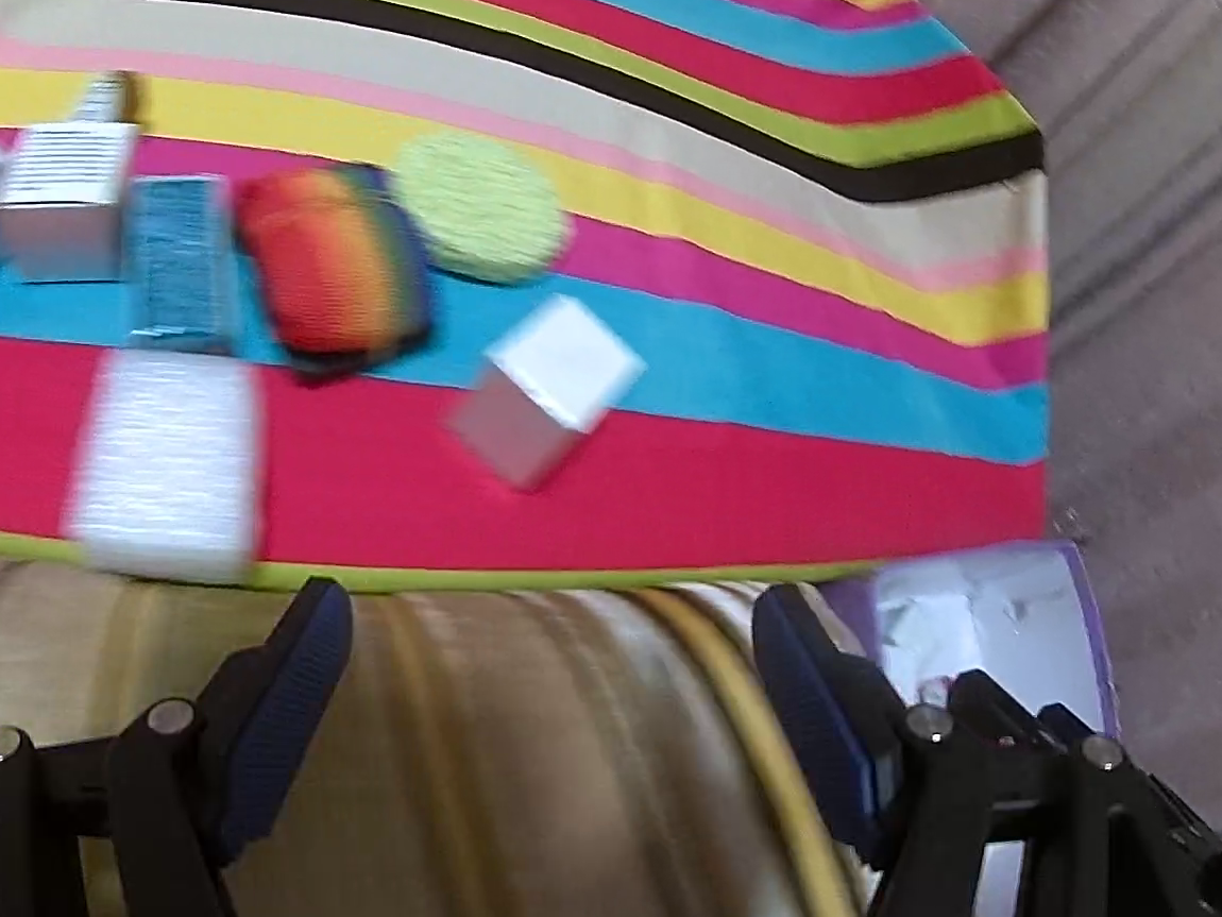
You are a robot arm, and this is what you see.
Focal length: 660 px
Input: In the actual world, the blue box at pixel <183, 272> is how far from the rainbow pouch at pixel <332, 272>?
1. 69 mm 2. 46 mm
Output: 2. 46 mm
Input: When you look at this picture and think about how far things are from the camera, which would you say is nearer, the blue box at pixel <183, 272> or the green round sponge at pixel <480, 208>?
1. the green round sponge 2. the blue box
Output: 2. the blue box
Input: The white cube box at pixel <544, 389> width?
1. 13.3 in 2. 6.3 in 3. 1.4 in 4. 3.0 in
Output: 3. 1.4 in
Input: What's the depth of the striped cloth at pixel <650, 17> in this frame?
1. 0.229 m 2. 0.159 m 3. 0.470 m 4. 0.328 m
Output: 3. 0.470 m
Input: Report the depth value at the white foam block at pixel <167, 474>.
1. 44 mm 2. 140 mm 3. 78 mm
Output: 2. 140 mm
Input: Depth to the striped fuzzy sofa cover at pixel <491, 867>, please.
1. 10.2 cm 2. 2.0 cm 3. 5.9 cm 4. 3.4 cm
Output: 1. 10.2 cm
